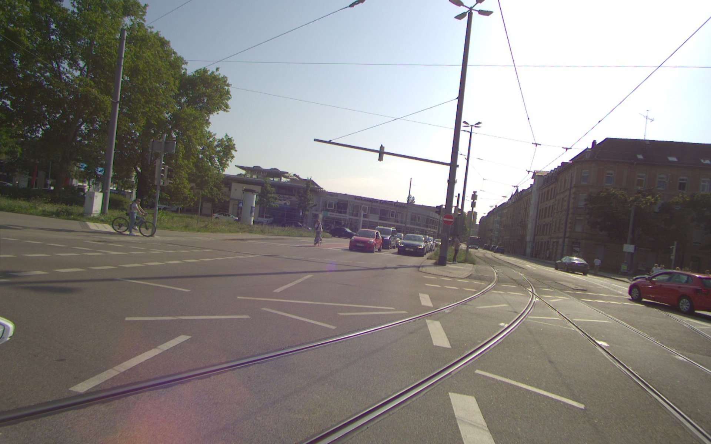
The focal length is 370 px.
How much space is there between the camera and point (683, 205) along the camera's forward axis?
4589 centimetres

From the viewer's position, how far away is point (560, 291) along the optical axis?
14.3m

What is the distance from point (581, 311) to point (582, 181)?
54.5 m

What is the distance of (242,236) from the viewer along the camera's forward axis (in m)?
22.6

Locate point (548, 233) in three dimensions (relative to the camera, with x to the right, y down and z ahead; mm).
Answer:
(35633, 213, 67836)

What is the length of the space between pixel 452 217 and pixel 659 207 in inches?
1970

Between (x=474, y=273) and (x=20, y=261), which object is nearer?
(x=20, y=261)

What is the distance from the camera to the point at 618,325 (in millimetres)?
8440

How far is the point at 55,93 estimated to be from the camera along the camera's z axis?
2726 cm

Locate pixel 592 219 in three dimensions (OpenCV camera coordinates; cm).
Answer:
(3084, -158, 4787)

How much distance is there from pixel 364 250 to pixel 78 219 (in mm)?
14716

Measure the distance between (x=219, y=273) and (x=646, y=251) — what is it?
6266 cm

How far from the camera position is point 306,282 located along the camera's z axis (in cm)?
809

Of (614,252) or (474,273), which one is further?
(614,252)

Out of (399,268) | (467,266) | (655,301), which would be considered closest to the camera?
(399,268)

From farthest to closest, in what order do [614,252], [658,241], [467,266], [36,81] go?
[614,252], [658,241], [36,81], [467,266]

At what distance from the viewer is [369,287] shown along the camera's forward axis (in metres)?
8.81

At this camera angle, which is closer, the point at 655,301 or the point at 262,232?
the point at 655,301

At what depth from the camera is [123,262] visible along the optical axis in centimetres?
747

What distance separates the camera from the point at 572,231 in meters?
55.6

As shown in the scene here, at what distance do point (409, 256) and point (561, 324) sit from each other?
14489mm

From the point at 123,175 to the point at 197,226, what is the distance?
3059cm

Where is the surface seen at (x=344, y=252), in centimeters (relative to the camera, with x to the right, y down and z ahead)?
(-69, 106, 1958)
